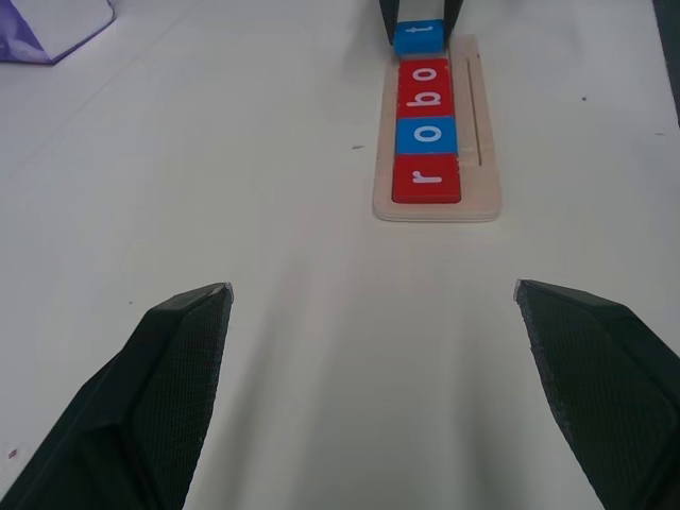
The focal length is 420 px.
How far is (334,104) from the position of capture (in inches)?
10.09

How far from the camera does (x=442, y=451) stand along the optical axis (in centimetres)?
13.3

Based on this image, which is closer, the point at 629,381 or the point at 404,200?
the point at 629,381

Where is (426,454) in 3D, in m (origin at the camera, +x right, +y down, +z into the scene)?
(0.028, 0.062, 0.133)

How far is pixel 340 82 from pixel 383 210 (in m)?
0.120

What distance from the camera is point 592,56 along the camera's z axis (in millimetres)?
251

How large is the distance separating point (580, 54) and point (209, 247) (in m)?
0.248

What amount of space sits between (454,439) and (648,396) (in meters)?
0.083

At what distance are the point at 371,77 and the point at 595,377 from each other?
0.792ft

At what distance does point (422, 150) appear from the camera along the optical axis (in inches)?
8.22

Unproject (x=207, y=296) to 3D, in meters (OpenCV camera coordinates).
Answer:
(-0.028, 0.008, 0.091)

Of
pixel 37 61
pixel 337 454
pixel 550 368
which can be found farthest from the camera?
pixel 37 61

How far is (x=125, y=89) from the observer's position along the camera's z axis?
0.304m

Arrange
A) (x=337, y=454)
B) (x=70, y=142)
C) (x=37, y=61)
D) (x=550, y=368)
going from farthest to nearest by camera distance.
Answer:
(x=37, y=61) → (x=70, y=142) → (x=337, y=454) → (x=550, y=368)

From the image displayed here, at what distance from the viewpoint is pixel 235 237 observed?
0.201m

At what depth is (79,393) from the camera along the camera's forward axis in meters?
0.063

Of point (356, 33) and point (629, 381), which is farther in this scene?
point (356, 33)

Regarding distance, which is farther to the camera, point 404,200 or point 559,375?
point 404,200

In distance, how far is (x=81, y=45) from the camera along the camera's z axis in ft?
1.213

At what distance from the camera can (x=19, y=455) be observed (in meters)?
0.149

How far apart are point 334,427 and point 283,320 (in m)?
0.048

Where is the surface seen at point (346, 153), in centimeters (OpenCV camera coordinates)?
(0.4, -5.8, 22.8)

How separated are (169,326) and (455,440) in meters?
0.102
